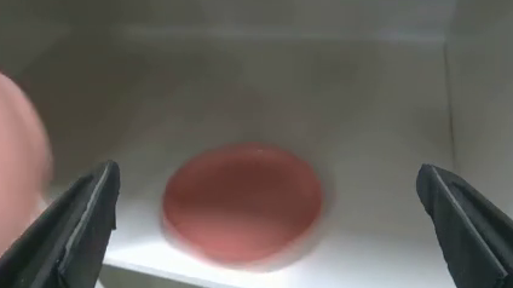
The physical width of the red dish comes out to 180 mm.
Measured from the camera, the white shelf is 389 mm away.
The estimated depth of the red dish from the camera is 447 mm.
